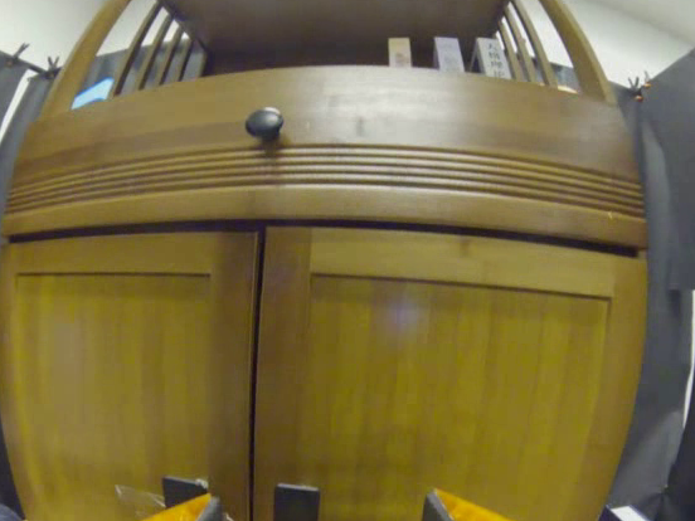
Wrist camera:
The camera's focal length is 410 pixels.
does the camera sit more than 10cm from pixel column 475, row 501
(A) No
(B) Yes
(B)
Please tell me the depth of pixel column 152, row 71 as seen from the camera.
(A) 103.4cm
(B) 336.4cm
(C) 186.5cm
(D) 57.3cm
(D)
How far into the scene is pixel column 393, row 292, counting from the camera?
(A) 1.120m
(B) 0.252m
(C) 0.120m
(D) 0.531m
(B)
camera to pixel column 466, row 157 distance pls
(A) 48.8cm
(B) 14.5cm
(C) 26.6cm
(C)
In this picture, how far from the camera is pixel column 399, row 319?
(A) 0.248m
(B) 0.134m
(A)
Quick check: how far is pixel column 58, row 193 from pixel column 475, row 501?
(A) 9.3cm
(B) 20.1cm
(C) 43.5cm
(C)
